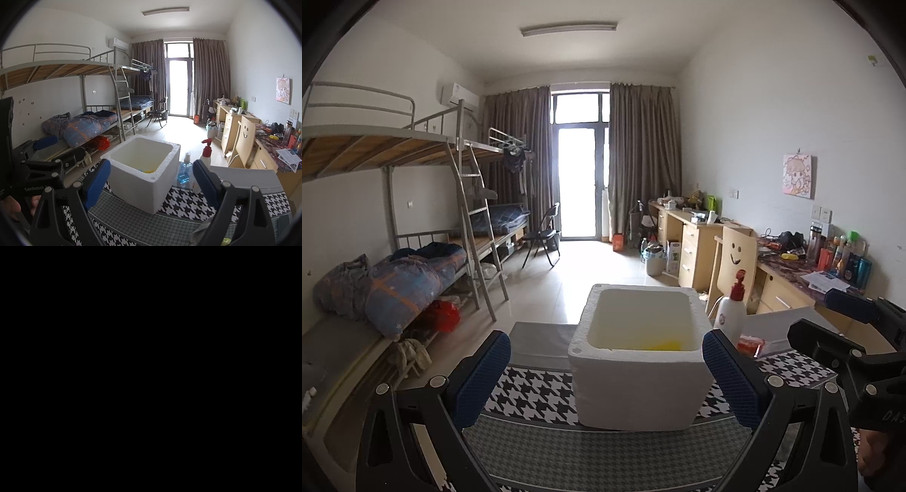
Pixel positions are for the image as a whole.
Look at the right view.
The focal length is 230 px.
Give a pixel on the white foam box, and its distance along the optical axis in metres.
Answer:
(637, 363), 0.217 metres

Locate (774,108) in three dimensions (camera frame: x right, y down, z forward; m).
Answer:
(1.346, -1.139, 1.243)

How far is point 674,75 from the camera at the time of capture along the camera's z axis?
3164 mm

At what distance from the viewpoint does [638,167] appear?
3626mm

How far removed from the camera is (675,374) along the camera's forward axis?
216mm

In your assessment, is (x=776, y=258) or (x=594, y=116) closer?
(x=776, y=258)

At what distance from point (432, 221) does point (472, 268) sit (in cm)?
130.8

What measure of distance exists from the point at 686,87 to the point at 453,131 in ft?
11.687

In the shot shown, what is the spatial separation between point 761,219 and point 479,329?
251.7 centimetres

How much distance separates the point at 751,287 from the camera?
3.367 feet

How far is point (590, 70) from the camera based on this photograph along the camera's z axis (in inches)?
122.60

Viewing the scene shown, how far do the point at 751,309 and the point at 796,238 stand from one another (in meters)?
0.562

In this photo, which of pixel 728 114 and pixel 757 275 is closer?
pixel 757 275

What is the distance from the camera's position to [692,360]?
211mm

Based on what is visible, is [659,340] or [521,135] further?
[521,135]

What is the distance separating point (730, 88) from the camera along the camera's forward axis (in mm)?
1785

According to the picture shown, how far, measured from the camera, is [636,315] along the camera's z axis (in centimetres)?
37.4

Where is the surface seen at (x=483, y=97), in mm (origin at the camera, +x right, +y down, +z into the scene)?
(-2106, -2661, 3106)

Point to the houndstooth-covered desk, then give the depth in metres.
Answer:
(537,402), 0.315 metres
